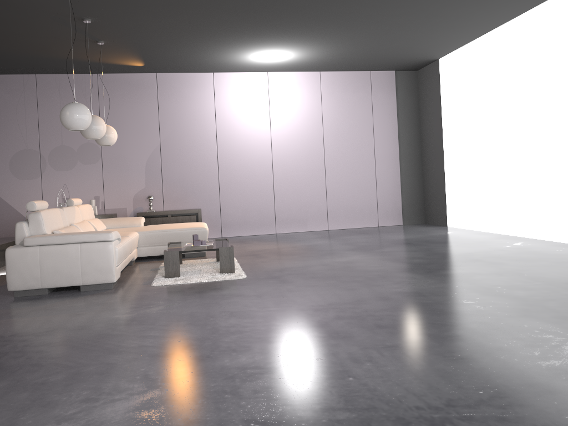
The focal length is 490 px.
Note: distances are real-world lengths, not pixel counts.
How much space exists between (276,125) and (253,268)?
14.2 feet

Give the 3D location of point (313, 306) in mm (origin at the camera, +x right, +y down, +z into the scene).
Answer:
(209, 843, 3519)

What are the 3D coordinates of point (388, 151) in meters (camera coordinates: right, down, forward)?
(2.02, -0.73, 9.50)

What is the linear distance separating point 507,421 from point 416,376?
0.48 meters

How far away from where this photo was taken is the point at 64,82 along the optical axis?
846cm

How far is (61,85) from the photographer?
27.7ft

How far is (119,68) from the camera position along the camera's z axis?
8278mm

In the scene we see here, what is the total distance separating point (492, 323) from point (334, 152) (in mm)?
6583

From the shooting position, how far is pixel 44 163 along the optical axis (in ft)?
27.5

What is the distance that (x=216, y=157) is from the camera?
891 cm

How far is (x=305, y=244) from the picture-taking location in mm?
7192

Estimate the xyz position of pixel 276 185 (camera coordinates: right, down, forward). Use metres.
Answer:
(-0.14, -0.06, 9.10)

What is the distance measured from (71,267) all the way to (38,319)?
0.96 m

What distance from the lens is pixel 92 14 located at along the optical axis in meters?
5.75

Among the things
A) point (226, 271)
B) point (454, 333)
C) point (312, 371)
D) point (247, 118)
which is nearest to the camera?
point (312, 371)

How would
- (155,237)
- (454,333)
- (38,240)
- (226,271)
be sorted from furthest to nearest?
1. (155,237)
2. (226,271)
3. (38,240)
4. (454,333)

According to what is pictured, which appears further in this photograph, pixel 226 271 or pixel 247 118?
pixel 247 118

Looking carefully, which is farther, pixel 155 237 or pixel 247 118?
pixel 247 118

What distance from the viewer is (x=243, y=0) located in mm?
5580

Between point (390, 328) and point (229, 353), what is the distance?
97 centimetres

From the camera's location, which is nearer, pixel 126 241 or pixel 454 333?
pixel 454 333

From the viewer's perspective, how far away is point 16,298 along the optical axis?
4380 mm

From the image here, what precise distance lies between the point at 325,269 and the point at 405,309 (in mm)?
1767
